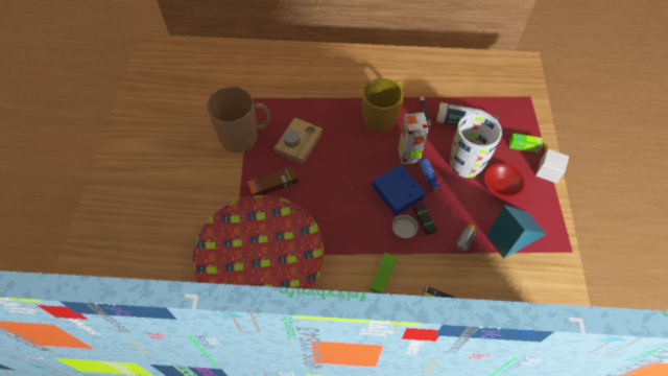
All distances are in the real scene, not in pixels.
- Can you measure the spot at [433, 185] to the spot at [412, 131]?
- Approx. 12.8 cm
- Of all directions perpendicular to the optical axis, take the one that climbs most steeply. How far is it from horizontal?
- Approx. 31 degrees
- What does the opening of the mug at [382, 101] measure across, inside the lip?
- Approx. 7.9 cm
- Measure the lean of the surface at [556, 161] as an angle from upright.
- Approx. 90 degrees
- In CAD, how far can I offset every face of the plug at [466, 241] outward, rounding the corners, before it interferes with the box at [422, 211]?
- Approx. 4.4 cm
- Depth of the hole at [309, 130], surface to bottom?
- Approx. 1.2 cm
